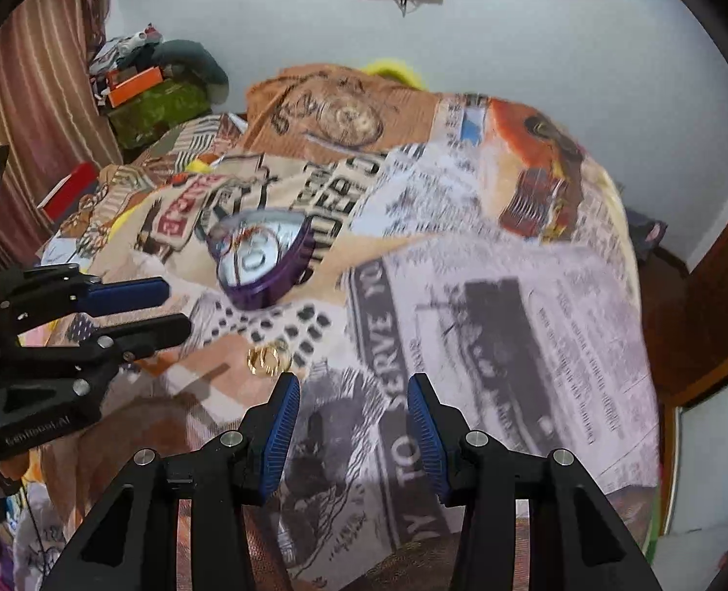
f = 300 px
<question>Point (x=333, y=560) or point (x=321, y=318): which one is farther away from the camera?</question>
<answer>Point (x=321, y=318)</answer>
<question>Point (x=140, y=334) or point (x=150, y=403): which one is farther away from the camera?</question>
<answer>Point (x=150, y=403)</answer>
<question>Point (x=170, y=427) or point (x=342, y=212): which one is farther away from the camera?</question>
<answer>Point (x=342, y=212)</answer>
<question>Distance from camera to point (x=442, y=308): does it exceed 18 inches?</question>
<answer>No</answer>
